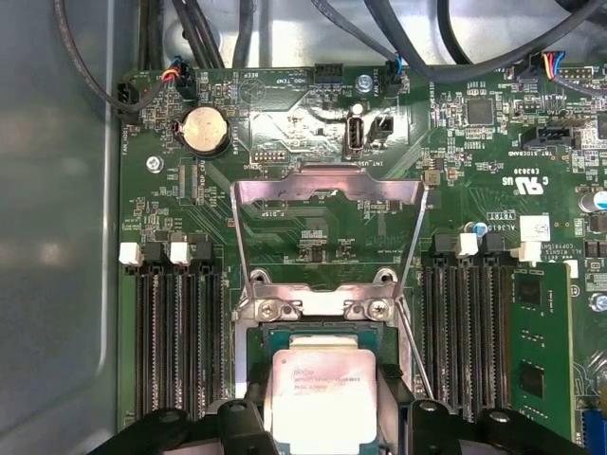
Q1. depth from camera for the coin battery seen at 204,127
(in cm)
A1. Approximately 16.3 cm.

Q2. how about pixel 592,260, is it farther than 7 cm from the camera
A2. Yes.

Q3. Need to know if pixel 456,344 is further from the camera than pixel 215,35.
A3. No.

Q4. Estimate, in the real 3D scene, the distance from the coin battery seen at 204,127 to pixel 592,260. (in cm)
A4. Approximately 17.9 cm.

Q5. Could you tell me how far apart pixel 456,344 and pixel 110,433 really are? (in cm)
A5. Approximately 15.4 cm.

